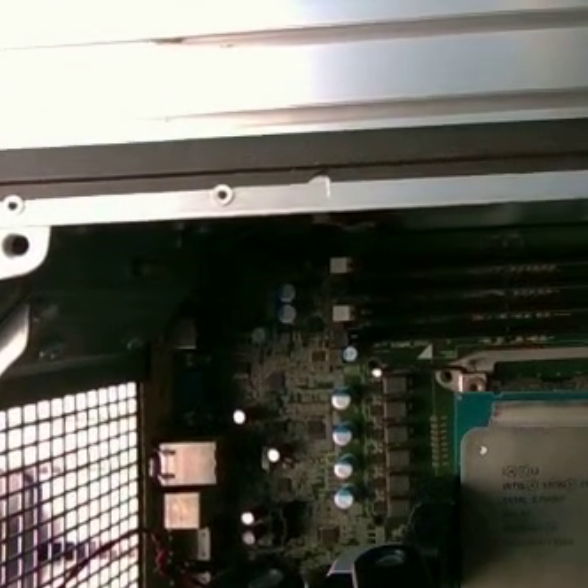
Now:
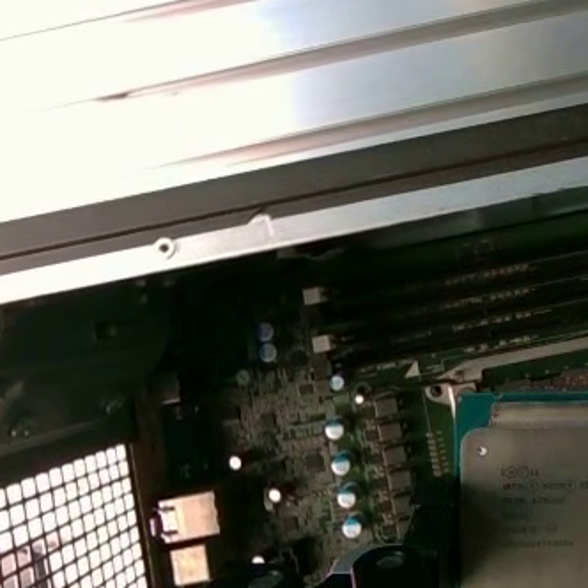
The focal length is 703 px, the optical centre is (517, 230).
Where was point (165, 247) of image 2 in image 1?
[223, 194]
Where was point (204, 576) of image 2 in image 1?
[194, 524]
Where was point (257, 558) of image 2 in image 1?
[246, 515]
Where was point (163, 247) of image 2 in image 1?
[222, 193]
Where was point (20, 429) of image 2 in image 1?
[47, 351]
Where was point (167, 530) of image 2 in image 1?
[164, 473]
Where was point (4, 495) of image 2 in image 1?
[20, 413]
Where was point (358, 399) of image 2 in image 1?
[374, 372]
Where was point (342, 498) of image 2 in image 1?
[339, 468]
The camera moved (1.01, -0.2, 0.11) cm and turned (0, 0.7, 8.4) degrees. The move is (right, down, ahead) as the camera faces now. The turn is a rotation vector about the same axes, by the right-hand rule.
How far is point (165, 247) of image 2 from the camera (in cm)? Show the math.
Match in image 1: (223, 194)
Lens distortion: small
Without the rotation = (223, 194) rotated by (0, -0.7, -8.4) degrees = (211, 238)
Parallax in x = 211 - 165 = 46 px
Pixels from centre = 211 - 517 = -306 px
Depth = (focal length * move right - pixels from centre * move ahead) / parallax = (703 * 1.01 - (-306) * 0.11) / 46 = (710.03 - (-33.66)) / 46 = 743.69 / 46 = 16.2 cm
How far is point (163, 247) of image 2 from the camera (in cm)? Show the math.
Match in image 1: (222, 193)
Lens distortion: small
Without the rotation = (222, 193) rotated by (0, -0.7, -8.4) degrees = (210, 237)
Parallax in x = 210 - 163 = 47 px
Pixels from centre = 210 - 517 = -307 px
Depth = (focal length * move right - pixels from centre * move ahead) / parallax = (703 * 1.01 - (-307) * 0.11) / 47 = (710.03 - (-33.77)) / 47 = 743.8 / 47 = 15.8 cm
